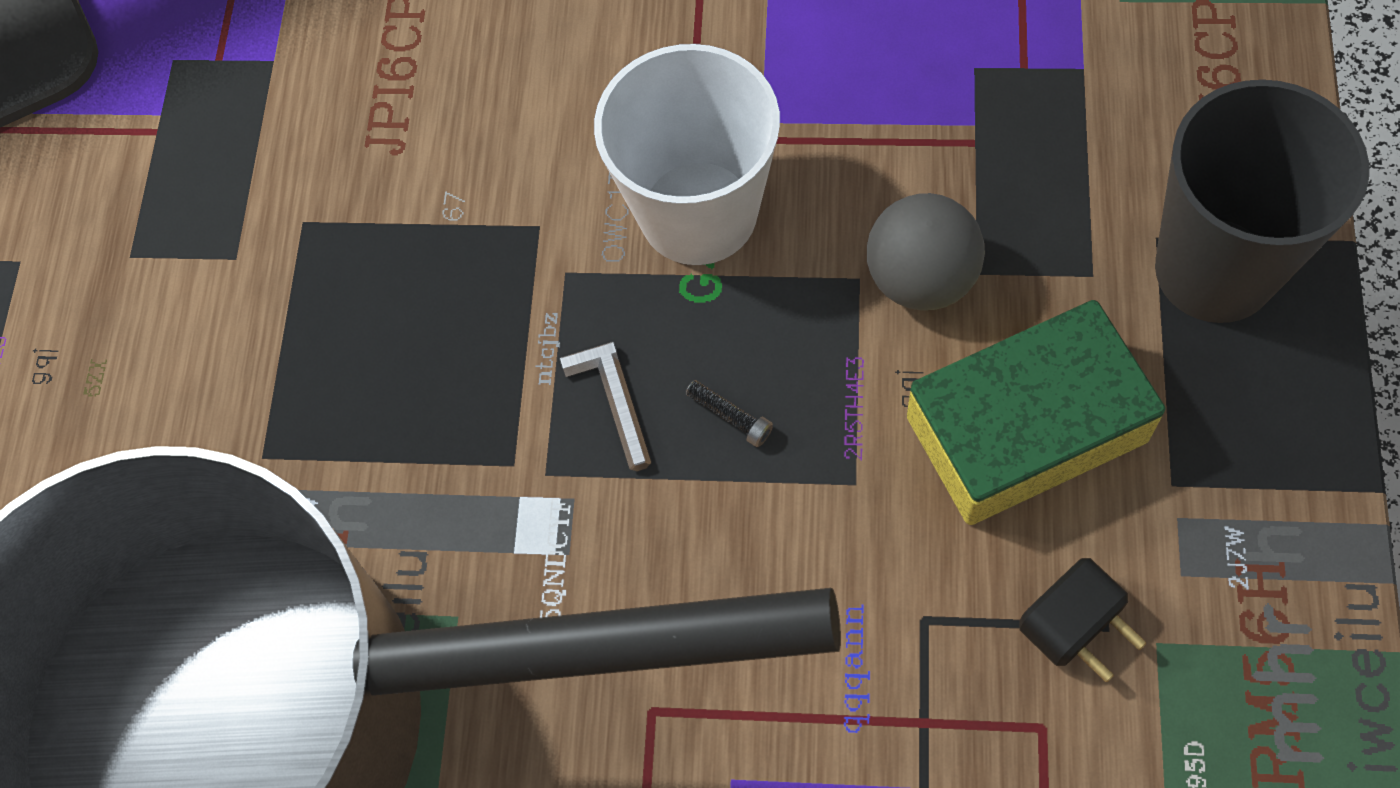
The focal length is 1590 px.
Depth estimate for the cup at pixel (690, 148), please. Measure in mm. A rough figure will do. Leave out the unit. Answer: 733
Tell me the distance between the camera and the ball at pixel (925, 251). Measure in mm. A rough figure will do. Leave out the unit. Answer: 667
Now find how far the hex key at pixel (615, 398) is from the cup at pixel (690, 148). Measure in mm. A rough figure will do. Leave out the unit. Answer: 126
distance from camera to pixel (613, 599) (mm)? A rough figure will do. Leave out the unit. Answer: 666
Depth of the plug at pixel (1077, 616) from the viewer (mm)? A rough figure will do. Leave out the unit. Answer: 630
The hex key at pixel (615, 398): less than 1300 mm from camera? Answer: Yes.
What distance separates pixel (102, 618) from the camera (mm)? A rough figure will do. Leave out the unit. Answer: 673
